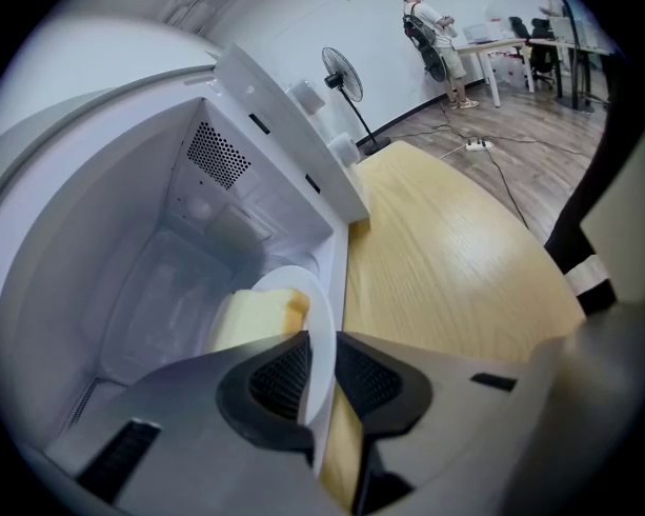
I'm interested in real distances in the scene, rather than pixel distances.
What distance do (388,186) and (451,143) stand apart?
68.97 inches

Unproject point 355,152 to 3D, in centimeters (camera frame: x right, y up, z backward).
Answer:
(3.9, 12.5, -16.4)

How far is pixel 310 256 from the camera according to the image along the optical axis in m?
0.19

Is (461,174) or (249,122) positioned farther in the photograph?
(461,174)

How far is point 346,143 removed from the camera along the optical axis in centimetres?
15.6

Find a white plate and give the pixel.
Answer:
(320, 331)

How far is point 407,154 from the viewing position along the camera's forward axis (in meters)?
0.25

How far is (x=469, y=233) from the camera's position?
130 mm

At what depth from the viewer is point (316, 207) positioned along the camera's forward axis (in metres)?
0.16

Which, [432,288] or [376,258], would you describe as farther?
[376,258]

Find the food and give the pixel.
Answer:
(253,315)

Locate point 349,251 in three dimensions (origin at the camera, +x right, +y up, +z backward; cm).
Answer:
(3.9, 1.0, -22.2)

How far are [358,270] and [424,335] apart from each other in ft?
0.34

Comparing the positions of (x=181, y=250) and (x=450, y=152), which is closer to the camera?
(x=181, y=250)

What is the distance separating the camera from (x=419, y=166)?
220 millimetres

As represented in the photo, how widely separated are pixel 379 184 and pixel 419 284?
0.20m

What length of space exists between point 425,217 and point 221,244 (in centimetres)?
30.5

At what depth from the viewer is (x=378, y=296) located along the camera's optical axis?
0.540ft

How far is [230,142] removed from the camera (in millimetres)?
102
